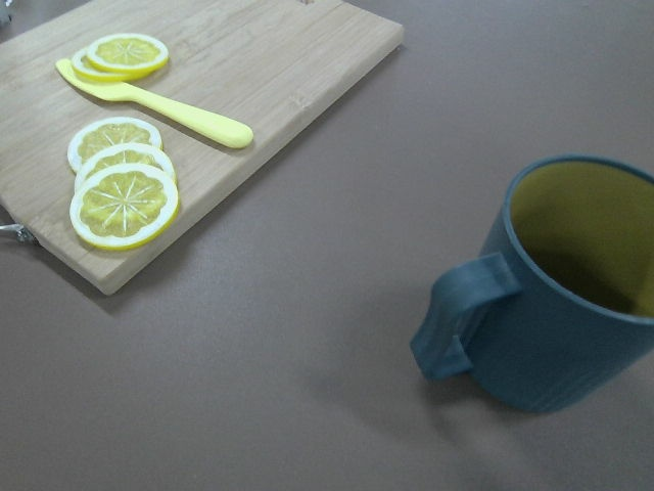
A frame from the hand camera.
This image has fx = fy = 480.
- How much more remote from the camera is the spot at x=64, y=92 than the spot at x=548, y=263, in centimetres?
- about 9.3 centimetres
- How much more remote from the camera is the spot at x=214, y=63 than the spot at x=358, y=203, in centimetres?
- about 5.8 centimetres
- How much more remote from the camera is the spot at x=177, y=79 than the spot at x=212, y=351, in centimetres?
- about 10.9 centimetres
